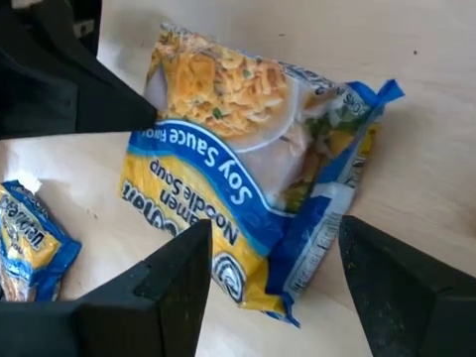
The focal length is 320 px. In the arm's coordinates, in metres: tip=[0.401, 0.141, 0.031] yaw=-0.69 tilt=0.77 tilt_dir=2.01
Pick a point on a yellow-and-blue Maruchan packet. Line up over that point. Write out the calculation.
Yellow-and-blue Maruchan packet: at (34, 251)
Going straight down, the gripper lands at: (306, 224)
Gap right in the image ≈ -0.252 m
Gap up in the image ≈ -0.053 m
Image right, in the arm's axes = (cos(yaw), sin(yaw)) = (cos(-0.69), sin(-0.69)) = (0.771, -0.637)
Image up, in the arm's axes = (-sin(yaw), cos(yaw)) = (0.637, 0.771)
Move = gap right × image right + gap up × image up = -0.252 × (0.771, -0.637) + (-0.053) × (0.637, 0.771) = (-0.228, 0.120) m
Target = tip + move = (0.401, 0.141) + (-0.228, 0.120) = (0.173, 0.261) m
Distance to move = √((-0.228)² + 0.120²) = 0.258 m
Already lined up (within 0.02 m)? 0.258 ≥ 0.02, so no
